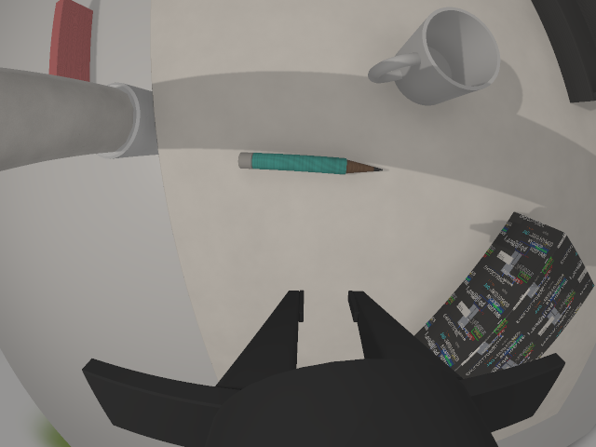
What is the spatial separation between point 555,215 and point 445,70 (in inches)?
9.60

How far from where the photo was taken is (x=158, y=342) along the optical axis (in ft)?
4.98

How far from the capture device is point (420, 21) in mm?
223

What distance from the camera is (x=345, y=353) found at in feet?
1.08

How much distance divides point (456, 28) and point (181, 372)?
6.698 feet

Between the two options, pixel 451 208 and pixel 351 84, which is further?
pixel 451 208

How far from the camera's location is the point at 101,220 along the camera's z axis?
52.27 inches

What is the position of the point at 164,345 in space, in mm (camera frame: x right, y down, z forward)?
(-848, 777, 1520)

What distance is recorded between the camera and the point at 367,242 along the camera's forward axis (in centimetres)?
28.9

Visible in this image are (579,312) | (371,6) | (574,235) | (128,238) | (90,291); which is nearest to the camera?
(371,6)

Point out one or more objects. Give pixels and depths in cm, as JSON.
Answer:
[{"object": "mug", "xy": [451, 52], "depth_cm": 21.1}, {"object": "box", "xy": [510, 301], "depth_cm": 20.8}, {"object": "marker", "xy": [302, 163], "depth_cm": 25.7}]

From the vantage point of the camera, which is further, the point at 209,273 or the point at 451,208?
the point at 209,273

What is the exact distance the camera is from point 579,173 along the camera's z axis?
0.24 meters

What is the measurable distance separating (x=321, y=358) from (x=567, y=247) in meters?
0.32

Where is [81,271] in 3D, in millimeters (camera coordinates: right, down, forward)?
(-1423, 315, 1438)

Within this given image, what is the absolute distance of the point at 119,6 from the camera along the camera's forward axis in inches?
39.39

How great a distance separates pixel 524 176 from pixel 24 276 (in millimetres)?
2934

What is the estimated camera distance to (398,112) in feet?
0.83
